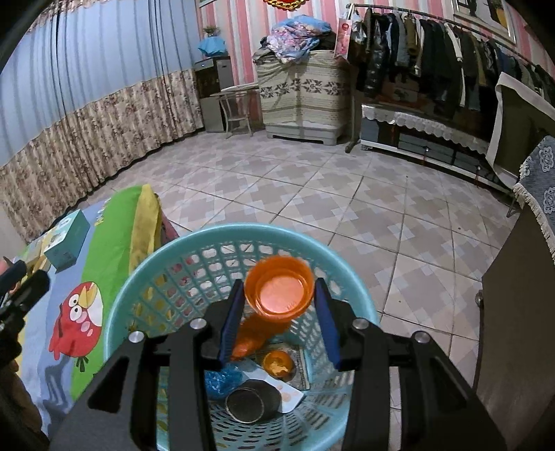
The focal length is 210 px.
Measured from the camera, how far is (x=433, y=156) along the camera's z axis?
1364mm

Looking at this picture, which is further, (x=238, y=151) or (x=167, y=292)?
(x=238, y=151)

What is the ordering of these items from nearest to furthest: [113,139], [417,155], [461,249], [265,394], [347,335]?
[347,335] < [265,394] < [461,249] < [417,155] < [113,139]

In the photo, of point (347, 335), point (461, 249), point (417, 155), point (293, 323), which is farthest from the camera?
point (417, 155)

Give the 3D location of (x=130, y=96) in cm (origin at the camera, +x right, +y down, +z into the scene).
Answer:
(-171.1, -152.5, 168.2)

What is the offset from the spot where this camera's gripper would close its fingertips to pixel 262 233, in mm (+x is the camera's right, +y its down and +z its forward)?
(-19, -30, 109)

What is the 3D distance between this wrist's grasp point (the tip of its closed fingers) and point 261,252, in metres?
0.13

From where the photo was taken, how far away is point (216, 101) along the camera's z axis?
7.412 ft

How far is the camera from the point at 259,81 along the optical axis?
1.70 meters

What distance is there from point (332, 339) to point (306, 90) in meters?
1.92

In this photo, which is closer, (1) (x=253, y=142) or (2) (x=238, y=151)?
(2) (x=238, y=151)

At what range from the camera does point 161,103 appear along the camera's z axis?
6.725 ft

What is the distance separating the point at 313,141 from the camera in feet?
6.24

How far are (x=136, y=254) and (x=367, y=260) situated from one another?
2.644 feet

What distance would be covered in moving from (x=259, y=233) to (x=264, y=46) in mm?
2135

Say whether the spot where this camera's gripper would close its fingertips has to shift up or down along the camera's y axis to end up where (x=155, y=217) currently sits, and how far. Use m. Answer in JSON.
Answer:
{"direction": "up", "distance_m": 0.058}

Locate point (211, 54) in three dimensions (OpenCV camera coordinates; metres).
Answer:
(-0.823, -2.130, 1.894)

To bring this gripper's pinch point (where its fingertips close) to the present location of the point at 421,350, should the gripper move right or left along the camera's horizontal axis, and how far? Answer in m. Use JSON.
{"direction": "right", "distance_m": 0.050}

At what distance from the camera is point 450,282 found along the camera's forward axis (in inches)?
26.24

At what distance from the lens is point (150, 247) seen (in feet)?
1.09

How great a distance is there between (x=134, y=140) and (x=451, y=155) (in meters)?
3.29

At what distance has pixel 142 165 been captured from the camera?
2.03m

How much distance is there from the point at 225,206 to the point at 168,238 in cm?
72.4

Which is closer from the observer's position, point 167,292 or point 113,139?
point 167,292

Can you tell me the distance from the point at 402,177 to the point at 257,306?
5.081ft

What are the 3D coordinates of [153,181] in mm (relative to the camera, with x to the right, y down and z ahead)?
(-1092, -400, 1608)

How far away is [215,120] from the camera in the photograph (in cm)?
246.7
